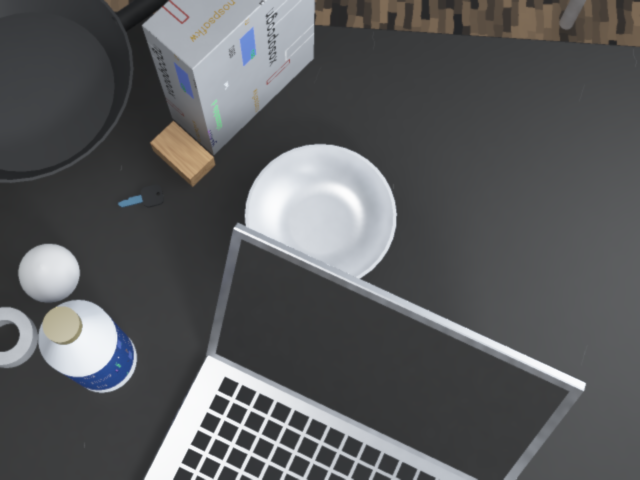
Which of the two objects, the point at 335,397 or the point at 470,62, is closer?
the point at 335,397

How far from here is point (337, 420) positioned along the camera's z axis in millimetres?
947

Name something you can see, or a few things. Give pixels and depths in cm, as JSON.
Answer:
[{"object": "bowl", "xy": [325, 207], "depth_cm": 101.6}, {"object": "box", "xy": [227, 59], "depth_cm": 88.3}]

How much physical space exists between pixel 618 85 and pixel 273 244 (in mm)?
471

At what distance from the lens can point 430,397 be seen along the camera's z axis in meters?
0.87

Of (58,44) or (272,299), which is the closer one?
(272,299)

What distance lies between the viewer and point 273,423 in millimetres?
944

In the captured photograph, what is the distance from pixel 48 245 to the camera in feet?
3.14

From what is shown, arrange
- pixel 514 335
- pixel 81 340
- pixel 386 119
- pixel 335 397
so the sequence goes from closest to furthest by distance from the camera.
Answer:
1. pixel 81 340
2. pixel 335 397
3. pixel 514 335
4. pixel 386 119

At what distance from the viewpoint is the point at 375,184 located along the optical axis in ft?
3.29

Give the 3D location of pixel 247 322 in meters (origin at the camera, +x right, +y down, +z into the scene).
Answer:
(-0.067, 0.076, 0.900)

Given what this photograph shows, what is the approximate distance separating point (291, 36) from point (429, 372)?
1.180 ft

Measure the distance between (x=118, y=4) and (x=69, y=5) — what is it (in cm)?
99.4

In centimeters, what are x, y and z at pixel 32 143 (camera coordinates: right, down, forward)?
(-30.2, -10.1, 103.1)

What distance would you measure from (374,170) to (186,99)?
0.20 meters

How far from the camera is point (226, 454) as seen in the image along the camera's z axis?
0.94m

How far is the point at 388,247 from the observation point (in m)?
0.97

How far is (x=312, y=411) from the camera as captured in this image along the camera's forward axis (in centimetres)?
94.9
